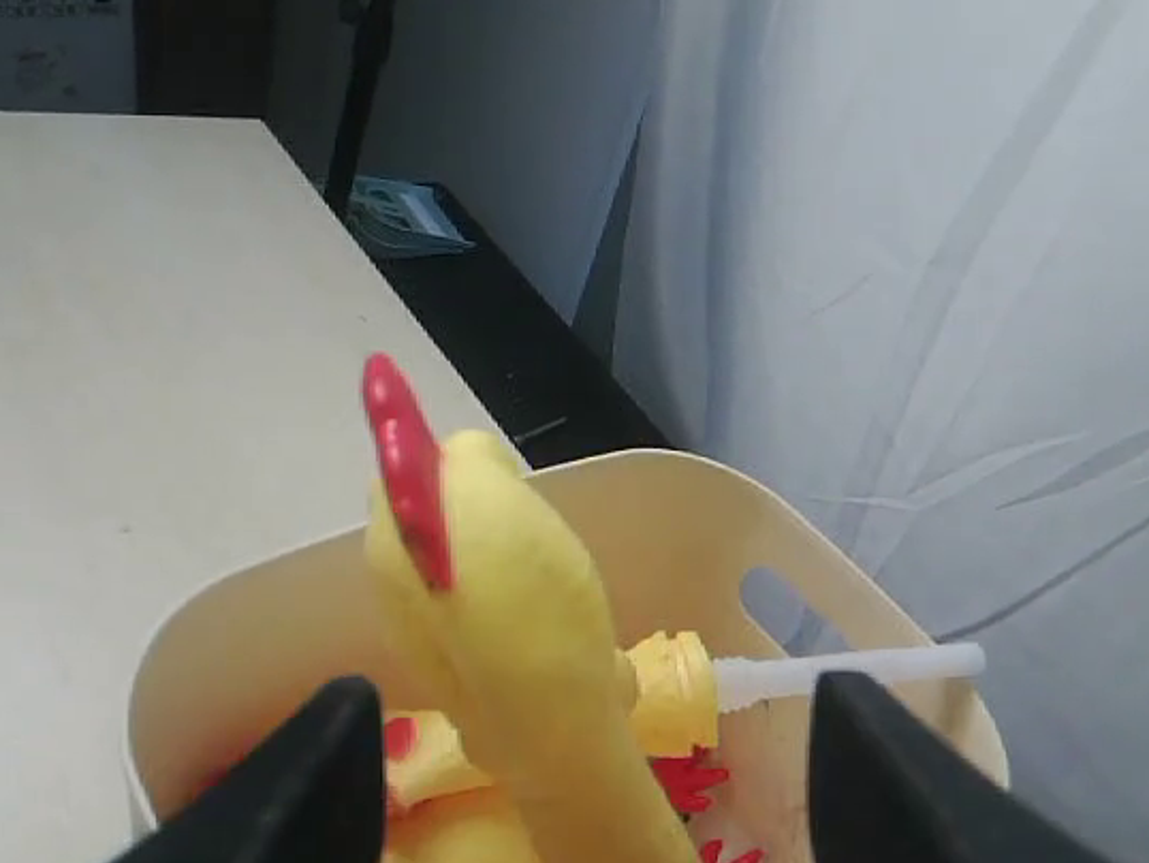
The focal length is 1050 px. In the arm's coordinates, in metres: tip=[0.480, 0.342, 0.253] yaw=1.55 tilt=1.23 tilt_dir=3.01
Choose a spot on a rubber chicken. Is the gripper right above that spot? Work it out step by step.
Rubber chicken: at (490, 588)
Spot straight below the gripper: below the image
Offset right in the image ≈ -0.012 m
Offset up in the image ≈ 0.033 m
Image right, in the arm's axes = (cos(yaw), sin(yaw)) = (cos(1.55), sin(1.55)) = (0.021, 1.000)
Image up, in the arm's axes = (-sin(yaw), cos(yaw)) = (-1.000, 0.021)
Move = offset right · image right + offset up · image up = -0.012 · (0.021, 1.000) + 0.033 · (-1.000, 0.021) = (-0.033, -0.011) m
Target = tip + move = (0.480, 0.342) + (-0.033, -0.011) = (0.447, 0.331) m
Distance to move = √((-0.033)² + (-0.011)²) = 0.035 m
Lined up (within 0.02 m)? 0.035 ≥ 0.02, so no
